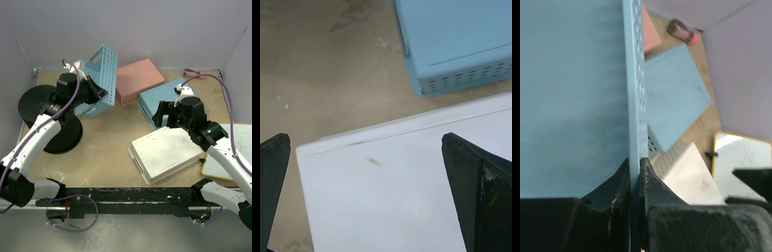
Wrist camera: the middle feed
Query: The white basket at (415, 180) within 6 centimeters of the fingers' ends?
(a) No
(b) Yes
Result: a
